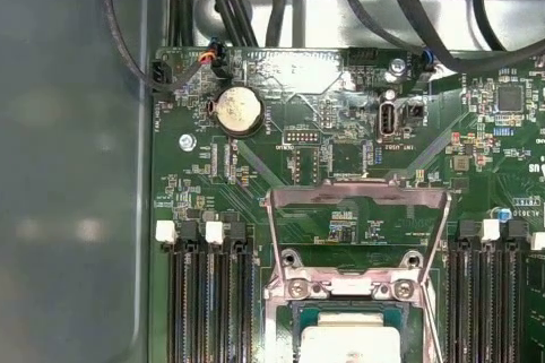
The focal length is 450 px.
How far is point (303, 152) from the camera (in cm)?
20.4
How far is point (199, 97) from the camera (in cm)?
20.4
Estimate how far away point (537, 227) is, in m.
0.204
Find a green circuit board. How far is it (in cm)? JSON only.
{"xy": [313, 85], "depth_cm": 20.5}
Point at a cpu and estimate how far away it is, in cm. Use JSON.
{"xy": [337, 345], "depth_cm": 18.6}
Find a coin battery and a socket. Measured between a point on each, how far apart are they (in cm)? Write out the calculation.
Coin battery: pixel (239, 110), depth ≈ 19.8 cm
Socket: pixel (348, 290), depth ≈ 19.8 cm
Offset across the image ≈ 9.3 cm
Depth offset = 19.8 − 19.8 = 0.0 cm
Distance = √(offset across the image² + depth offset²) = √(9.3² + 0.0²) = 9.3 cm
